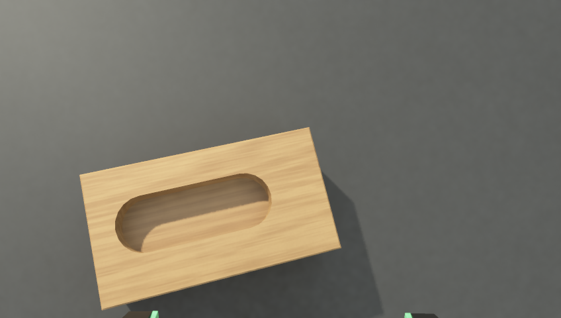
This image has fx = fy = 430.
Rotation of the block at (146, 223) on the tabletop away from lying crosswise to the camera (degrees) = 14
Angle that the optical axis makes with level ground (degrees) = 76
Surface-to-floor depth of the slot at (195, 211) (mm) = 11
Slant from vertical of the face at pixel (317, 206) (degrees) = 90
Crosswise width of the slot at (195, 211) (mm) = 20
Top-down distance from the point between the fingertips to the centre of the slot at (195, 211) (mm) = 42
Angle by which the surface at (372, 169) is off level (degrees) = 0
